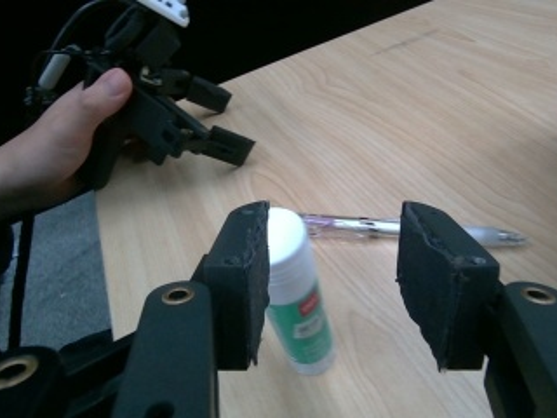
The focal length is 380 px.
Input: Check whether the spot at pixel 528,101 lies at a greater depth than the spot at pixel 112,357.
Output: Yes
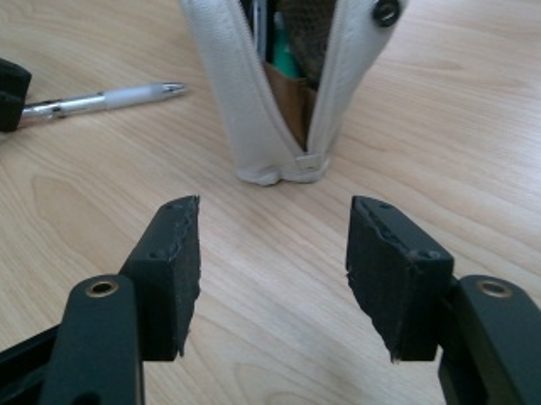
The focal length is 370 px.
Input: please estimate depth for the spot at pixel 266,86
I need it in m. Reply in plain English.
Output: Looks like 0.139 meters.
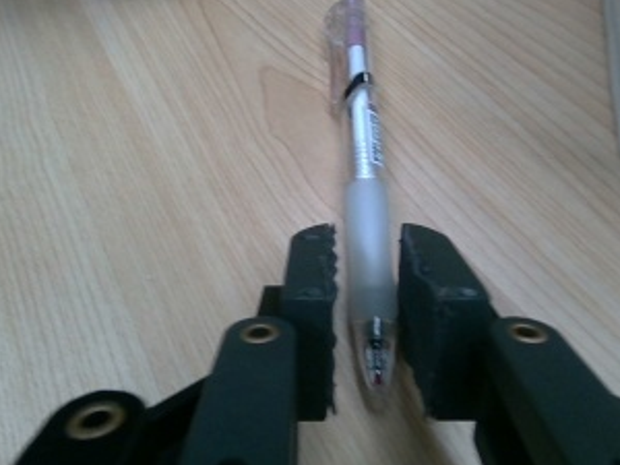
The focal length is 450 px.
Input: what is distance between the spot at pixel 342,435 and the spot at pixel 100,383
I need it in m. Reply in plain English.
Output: About 0.058 meters apart.
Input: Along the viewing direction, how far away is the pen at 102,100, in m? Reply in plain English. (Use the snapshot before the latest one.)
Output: Around 0.232 meters.
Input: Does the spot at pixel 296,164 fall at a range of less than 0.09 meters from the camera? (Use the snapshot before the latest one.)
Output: No
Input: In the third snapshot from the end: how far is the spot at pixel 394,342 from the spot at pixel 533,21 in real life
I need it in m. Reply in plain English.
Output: Around 0.398 meters.
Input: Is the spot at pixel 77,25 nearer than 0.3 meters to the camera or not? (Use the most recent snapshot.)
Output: Yes
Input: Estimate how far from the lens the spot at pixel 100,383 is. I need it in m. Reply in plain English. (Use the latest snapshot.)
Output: Around 0.108 meters.
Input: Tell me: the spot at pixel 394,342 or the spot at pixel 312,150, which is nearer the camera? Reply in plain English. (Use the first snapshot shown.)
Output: the spot at pixel 394,342
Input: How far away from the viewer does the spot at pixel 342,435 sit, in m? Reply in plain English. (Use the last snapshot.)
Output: Somewhere near 0.096 meters.
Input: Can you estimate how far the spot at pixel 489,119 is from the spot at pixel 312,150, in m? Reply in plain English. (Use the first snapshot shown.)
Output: Estimated: 0.144 meters.
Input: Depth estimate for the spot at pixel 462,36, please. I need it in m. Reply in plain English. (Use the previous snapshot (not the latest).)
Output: 0.263 meters from the camera.
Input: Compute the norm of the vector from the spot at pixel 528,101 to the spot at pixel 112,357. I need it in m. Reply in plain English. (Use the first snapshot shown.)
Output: approx 0.347 meters
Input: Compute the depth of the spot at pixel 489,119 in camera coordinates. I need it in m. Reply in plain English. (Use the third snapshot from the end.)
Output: Close to 0.290 meters.
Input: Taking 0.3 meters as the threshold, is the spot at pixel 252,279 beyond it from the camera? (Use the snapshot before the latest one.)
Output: No
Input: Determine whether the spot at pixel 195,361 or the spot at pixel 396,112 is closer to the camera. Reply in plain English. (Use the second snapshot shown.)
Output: That's the spot at pixel 195,361.
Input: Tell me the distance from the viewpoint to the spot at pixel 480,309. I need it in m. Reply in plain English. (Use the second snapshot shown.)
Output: Around 0.064 meters.
